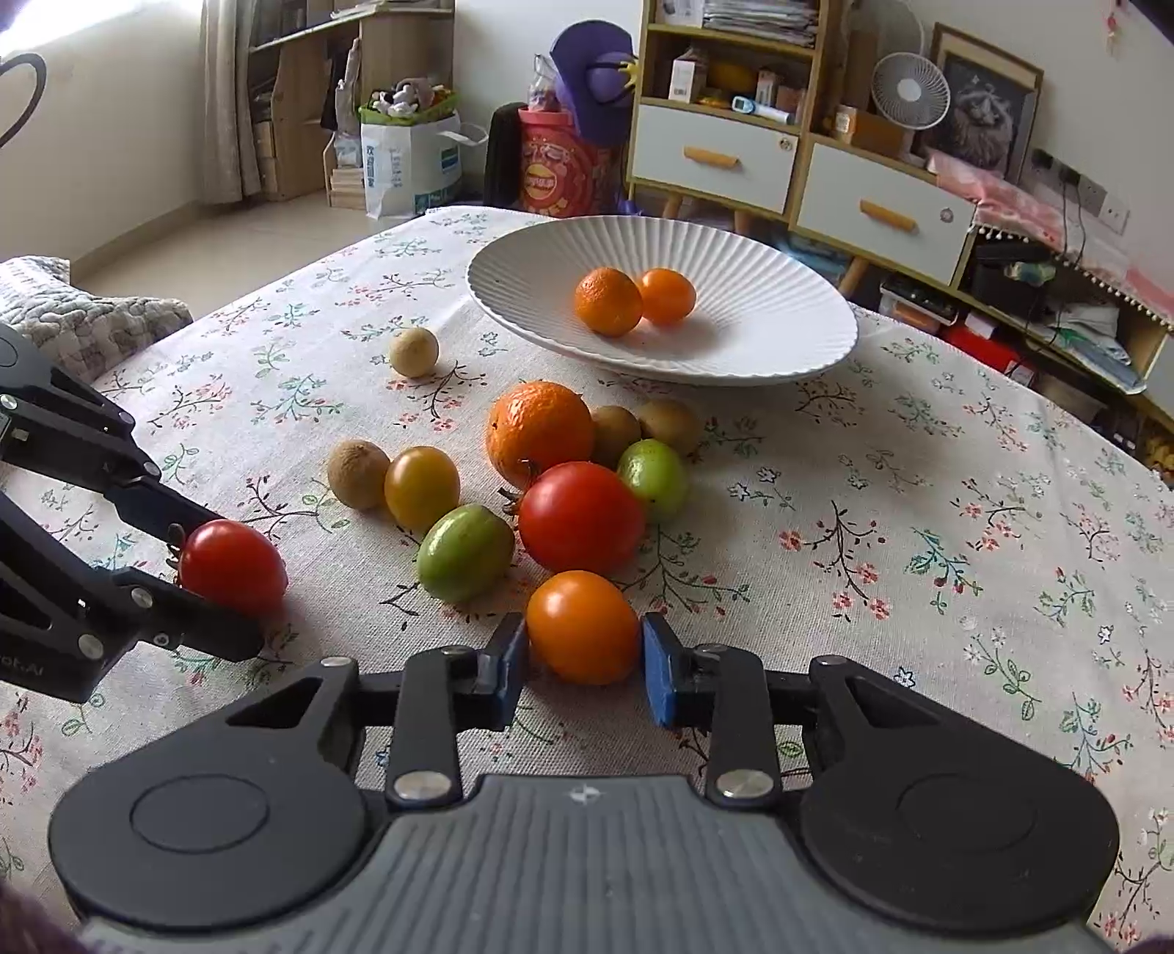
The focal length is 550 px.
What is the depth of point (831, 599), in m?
0.18
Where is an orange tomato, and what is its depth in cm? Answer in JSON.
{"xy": [582, 627], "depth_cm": 13.4}
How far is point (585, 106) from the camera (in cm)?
105.0
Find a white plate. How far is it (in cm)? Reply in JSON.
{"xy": [771, 344], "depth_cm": 26.7}
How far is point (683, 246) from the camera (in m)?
0.33
